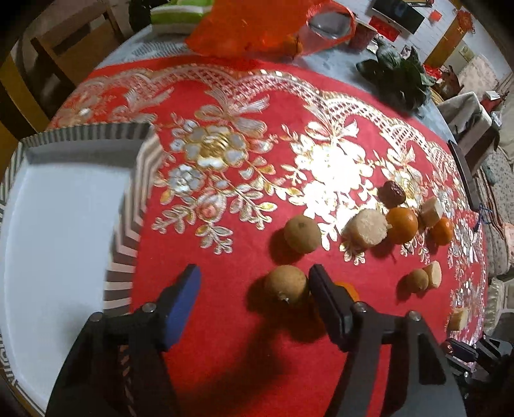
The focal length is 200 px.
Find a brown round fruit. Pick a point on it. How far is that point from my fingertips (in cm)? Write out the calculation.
Where the fingertips would meet: pixel (254, 267), depth ≈ 13.1 cm
Brown round fruit: pixel (285, 283), depth ≈ 10.7 cm
Ahead = object depth - fingertip depth = 10.7 - 13.1 = -2.4 cm
Right of the fingertips ≈ 1.7 cm
Down from the fingertips ≈ 0.4 cm
Distance = √(ahead² + right² + down²) = √((-2.4)² + 1.7² + 0.4²) = 3.0 cm
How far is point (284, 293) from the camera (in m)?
0.106
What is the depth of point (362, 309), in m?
0.069
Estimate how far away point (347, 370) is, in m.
0.043
